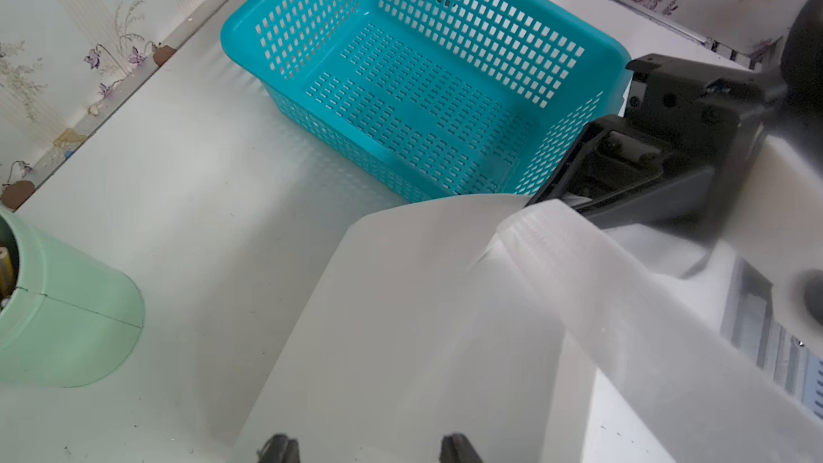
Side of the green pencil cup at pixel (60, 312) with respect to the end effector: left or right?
Left

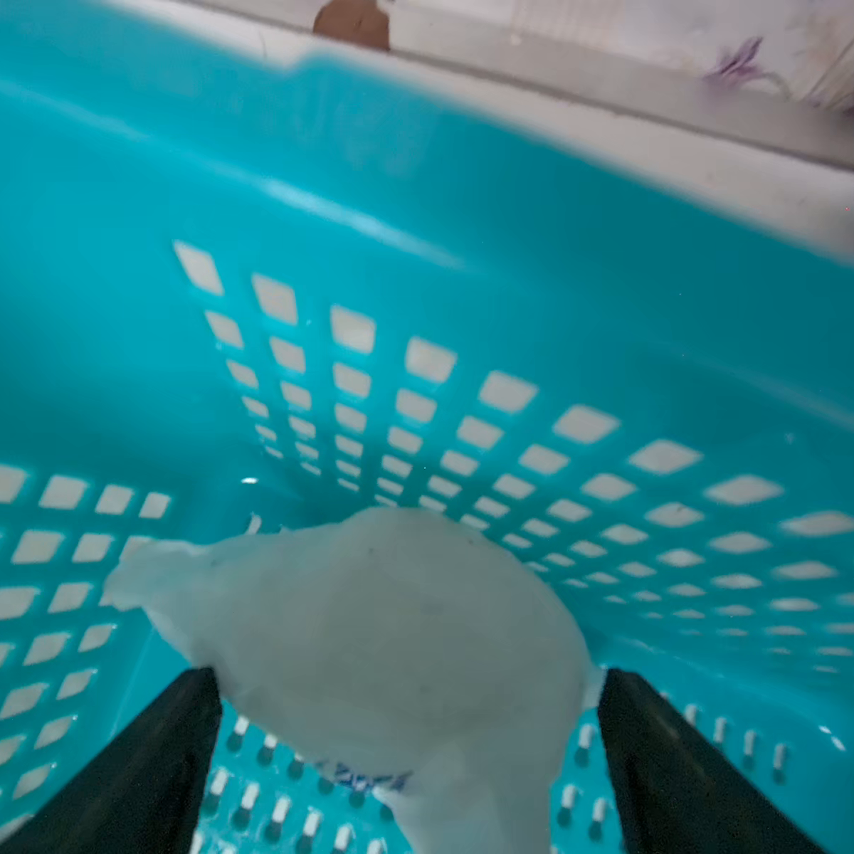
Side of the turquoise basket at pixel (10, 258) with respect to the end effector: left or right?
Left

